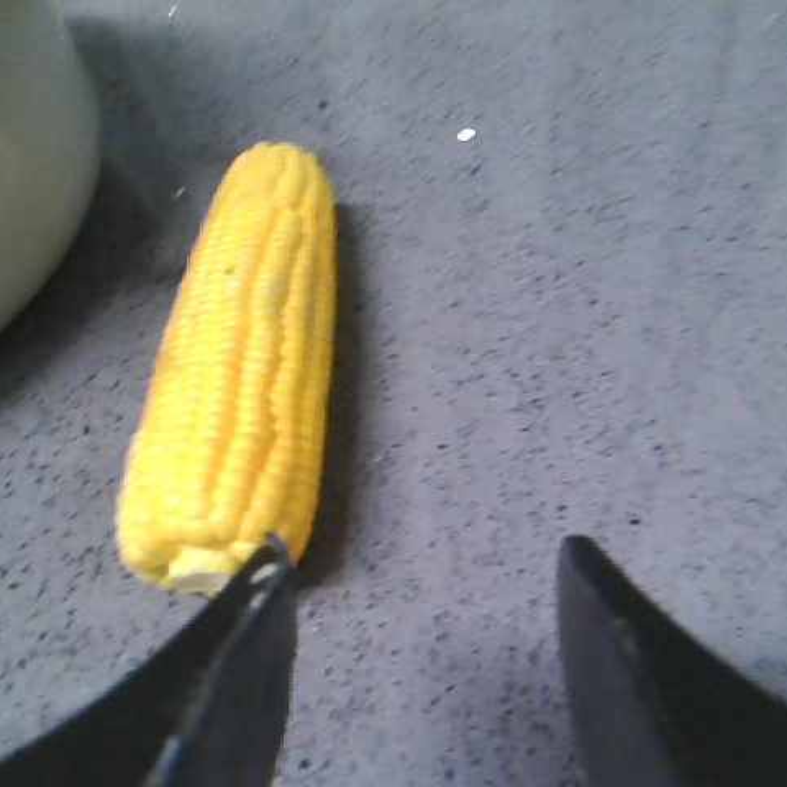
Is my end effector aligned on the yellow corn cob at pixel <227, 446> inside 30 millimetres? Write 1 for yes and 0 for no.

0

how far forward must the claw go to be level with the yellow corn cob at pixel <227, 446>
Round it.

0.08 metres.

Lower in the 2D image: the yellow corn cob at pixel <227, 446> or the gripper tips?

The gripper tips.

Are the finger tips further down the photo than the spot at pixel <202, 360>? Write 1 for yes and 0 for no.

1.

